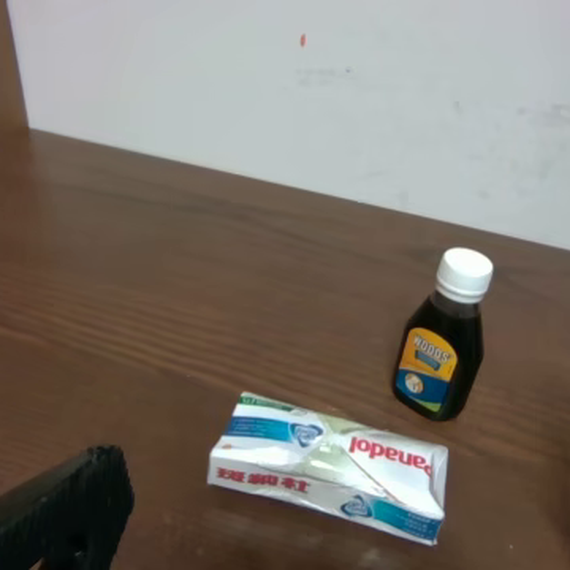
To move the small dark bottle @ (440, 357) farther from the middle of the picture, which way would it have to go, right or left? right
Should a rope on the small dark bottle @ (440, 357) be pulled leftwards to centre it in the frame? yes
